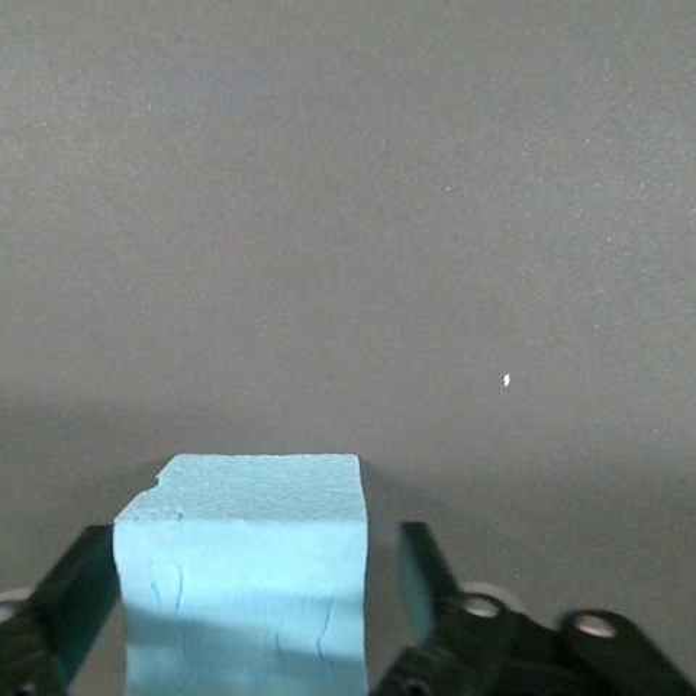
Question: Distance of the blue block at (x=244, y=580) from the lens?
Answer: Approx. 12.9 cm.

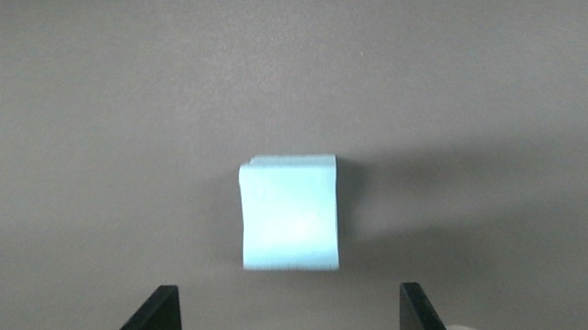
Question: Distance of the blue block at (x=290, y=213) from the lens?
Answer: Approx. 22.7 cm.

